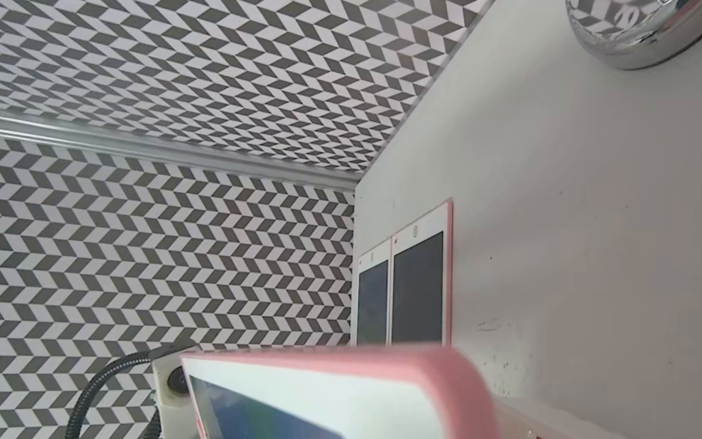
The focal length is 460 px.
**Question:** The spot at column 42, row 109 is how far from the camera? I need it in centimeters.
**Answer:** about 77.5 cm

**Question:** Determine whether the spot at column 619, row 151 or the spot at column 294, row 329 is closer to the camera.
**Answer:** the spot at column 619, row 151

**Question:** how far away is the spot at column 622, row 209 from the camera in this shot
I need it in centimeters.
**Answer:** about 24.2 cm

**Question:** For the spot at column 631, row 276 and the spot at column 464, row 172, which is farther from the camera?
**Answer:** the spot at column 464, row 172

